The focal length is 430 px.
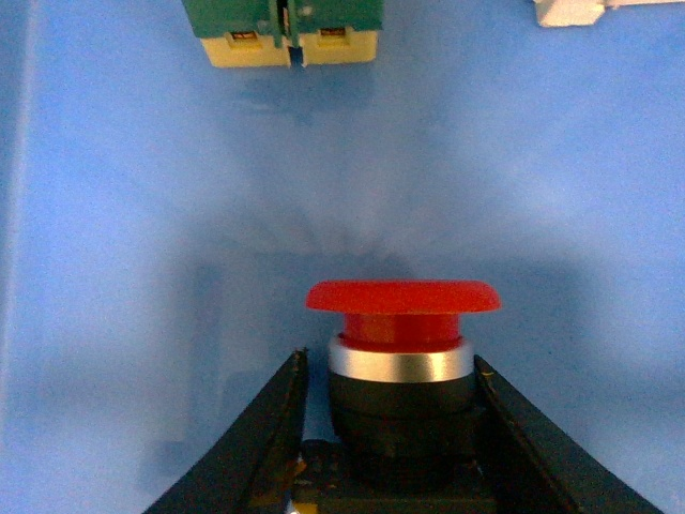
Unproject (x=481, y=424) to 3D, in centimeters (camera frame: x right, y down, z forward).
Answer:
(2.9, 3.4, 8.9)

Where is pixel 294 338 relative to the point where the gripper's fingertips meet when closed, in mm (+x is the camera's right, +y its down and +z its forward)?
(-21, -2, 7)

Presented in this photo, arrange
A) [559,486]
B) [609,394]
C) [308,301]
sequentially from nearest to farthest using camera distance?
[559,486]
[308,301]
[609,394]

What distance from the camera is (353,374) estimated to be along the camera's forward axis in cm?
8.3

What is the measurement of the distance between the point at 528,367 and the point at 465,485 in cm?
4.1

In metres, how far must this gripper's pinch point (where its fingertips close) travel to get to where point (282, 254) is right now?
0.035

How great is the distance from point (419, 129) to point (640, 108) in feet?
0.202

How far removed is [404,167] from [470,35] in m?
0.043

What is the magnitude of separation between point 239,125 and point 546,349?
0.327ft

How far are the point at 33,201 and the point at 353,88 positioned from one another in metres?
0.091

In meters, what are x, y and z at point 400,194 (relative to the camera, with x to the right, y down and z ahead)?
(0.015, -0.018, 0.113)

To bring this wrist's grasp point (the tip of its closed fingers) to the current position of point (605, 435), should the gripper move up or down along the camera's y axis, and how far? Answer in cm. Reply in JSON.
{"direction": "down", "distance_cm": 2.2}

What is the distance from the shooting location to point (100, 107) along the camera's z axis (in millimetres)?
115

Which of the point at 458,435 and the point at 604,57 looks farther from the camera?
the point at 604,57

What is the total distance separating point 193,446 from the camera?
0.347 ft

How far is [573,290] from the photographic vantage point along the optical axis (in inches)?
4.36

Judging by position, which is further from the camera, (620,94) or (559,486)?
(620,94)

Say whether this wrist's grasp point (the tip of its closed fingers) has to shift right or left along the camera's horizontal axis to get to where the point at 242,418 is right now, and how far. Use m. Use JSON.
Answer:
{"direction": "left", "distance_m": 0.026}

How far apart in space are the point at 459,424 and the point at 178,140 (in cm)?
9.8

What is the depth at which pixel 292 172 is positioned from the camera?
113 millimetres

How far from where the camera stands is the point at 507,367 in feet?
0.356

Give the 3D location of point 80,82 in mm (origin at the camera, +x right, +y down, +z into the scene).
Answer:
(-72, -49, 116)

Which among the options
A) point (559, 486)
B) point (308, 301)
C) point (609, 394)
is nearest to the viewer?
point (559, 486)

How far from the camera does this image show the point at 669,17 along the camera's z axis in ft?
0.390

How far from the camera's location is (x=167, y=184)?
11.3 centimetres

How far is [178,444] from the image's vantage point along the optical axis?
0.347ft

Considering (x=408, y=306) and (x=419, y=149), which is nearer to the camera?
(x=408, y=306)
